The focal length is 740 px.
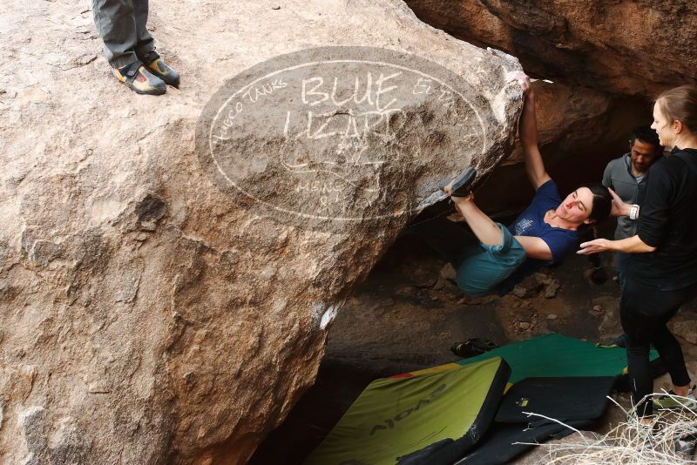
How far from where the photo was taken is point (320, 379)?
3881 mm

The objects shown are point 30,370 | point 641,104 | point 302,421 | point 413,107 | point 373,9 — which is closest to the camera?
point 30,370

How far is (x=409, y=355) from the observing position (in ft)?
13.9

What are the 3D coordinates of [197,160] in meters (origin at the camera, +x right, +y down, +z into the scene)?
(-0.48, -0.23, 2.36)

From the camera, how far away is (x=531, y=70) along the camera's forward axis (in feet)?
13.9

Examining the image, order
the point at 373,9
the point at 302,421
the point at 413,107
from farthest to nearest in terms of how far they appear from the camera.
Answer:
the point at 302,421 → the point at 373,9 → the point at 413,107

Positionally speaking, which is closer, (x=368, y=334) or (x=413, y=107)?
(x=413, y=107)

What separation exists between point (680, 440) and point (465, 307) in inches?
83.1

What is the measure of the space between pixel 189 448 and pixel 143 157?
37.1 inches

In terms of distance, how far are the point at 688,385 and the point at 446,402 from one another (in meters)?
1.00

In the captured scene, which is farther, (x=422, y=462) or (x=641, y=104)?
(x=641, y=104)

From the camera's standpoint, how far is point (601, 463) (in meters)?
2.36

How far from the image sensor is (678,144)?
98.3 inches

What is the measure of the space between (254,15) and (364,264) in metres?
1.18

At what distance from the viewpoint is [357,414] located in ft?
11.5

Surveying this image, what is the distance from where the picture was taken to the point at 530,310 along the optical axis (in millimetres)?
4715

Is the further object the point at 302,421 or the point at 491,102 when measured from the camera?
the point at 302,421

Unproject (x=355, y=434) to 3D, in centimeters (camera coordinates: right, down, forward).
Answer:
(3, 92, 338)

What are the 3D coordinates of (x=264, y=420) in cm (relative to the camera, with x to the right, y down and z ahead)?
(-29, 64, 251)

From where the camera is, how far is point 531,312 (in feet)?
15.4

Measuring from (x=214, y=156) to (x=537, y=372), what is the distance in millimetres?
2075

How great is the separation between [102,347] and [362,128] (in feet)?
3.61

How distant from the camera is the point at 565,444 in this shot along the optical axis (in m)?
2.52
